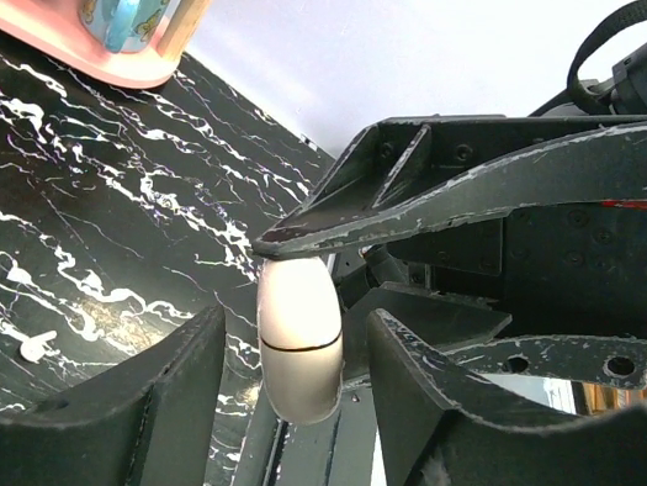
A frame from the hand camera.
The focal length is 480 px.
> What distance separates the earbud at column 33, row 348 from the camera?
around 38.0 cm
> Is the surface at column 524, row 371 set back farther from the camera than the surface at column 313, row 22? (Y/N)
N
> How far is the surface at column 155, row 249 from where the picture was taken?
around 50.3 cm
